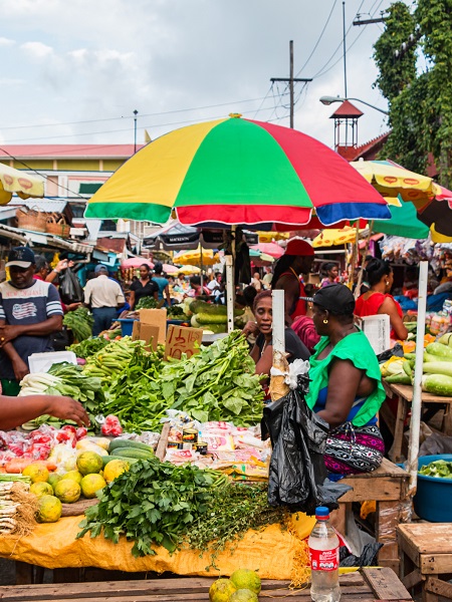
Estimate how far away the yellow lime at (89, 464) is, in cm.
334.6
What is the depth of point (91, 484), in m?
3.197
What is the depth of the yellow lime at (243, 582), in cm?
256.6
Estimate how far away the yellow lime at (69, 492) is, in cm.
312.3
